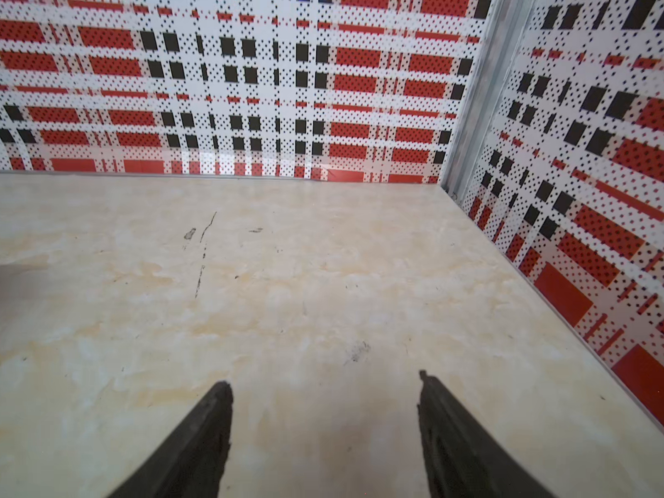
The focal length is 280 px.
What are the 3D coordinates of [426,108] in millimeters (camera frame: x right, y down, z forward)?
(156, -219, 472)

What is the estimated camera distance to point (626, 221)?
28.5 cm

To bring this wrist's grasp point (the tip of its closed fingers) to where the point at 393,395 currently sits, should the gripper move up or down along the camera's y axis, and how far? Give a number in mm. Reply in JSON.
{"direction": "down", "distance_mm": 49}

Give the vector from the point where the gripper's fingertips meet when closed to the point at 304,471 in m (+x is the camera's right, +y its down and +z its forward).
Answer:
(-0.012, 0.072, 0.069)

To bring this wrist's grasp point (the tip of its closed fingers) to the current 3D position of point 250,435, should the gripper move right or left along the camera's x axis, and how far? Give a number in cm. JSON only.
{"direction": "left", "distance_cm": 4.8}

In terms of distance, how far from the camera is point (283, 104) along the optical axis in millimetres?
448

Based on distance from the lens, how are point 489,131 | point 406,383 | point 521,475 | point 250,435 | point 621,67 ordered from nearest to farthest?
point 521,475 → point 250,435 → point 406,383 → point 621,67 → point 489,131

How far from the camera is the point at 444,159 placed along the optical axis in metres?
0.518

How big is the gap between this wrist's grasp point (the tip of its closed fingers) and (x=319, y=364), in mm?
128

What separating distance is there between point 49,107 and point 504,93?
2.281ft

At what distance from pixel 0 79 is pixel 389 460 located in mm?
656

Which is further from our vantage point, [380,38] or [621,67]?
[380,38]

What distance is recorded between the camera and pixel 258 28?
391mm

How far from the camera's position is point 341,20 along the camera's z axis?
0.395 meters

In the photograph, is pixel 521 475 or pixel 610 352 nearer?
pixel 521 475

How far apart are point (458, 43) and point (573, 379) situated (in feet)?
1.413

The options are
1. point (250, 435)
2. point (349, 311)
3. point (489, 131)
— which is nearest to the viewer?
point (250, 435)

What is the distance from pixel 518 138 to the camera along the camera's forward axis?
16.08 inches

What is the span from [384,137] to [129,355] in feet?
1.491

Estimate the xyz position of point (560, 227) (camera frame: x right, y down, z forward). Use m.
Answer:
(0.275, -0.024, 0.350)

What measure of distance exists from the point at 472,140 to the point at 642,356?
0.334 metres

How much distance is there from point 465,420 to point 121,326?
0.864 ft

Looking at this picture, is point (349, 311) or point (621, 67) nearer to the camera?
point (349, 311)

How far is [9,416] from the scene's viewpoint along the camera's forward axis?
167 millimetres

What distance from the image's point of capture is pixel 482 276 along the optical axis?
1.049 feet

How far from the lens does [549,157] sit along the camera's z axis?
14.34 inches

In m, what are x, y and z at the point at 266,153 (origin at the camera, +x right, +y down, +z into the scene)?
(-0.115, -0.157, 0.484)
